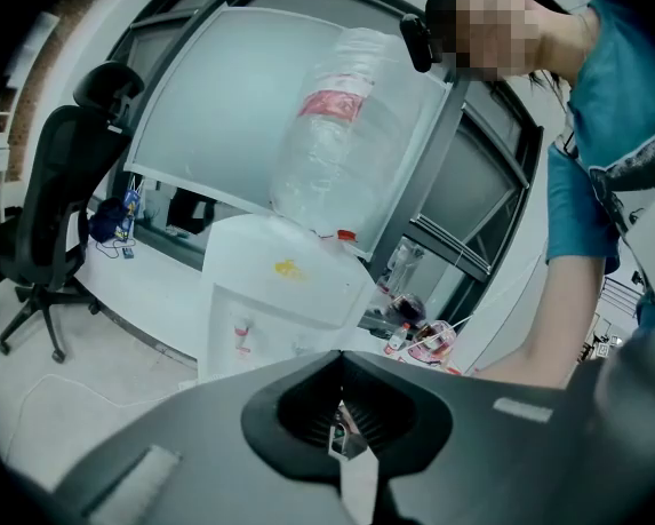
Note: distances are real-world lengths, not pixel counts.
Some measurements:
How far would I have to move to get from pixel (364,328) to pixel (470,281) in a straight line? 94.1 cm
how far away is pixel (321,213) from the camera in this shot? 29.6 cm
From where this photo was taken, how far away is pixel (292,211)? 30.7 cm
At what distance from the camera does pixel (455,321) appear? 110.9 cm
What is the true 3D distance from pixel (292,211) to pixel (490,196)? 147.4 cm
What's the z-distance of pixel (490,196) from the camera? 93.4 cm
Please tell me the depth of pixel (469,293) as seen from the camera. 108.1 cm
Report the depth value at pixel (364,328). 98.7 cm
